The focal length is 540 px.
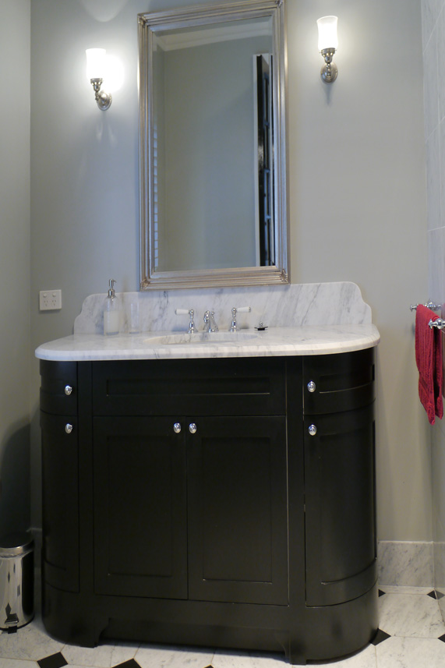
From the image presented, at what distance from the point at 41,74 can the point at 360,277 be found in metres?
1.61

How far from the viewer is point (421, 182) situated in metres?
2.05

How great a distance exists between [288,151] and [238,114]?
253 millimetres

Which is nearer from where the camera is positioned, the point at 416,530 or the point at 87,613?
the point at 87,613

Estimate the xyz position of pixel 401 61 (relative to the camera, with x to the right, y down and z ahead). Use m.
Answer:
(0.68, -1.04, 2.05)

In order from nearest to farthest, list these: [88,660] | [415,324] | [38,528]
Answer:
[88,660]
[415,324]
[38,528]

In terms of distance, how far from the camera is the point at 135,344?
1.75 meters

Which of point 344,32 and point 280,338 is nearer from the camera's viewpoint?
point 280,338

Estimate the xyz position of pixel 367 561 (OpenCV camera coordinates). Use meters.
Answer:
(0.46, 0.72, 1.70)

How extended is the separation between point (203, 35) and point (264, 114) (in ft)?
1.39

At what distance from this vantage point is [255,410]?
5.35 feet

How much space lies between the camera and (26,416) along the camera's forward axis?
2.32 meters

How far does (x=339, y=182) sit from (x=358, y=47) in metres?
0.52

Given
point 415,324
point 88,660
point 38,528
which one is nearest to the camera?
point 88,660

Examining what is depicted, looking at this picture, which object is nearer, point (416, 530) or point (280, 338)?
point (280, 338)

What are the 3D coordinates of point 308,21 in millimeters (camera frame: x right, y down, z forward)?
(339, -1236, 2127)

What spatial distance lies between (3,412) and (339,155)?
1670 millimetres

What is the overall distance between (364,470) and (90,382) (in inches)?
35.4

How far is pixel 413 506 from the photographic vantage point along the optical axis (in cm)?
211

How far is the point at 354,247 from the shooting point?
212 centimetres

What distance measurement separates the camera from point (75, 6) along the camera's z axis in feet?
7.53

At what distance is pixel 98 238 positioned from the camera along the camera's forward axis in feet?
7.53

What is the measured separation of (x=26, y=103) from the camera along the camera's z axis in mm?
2306
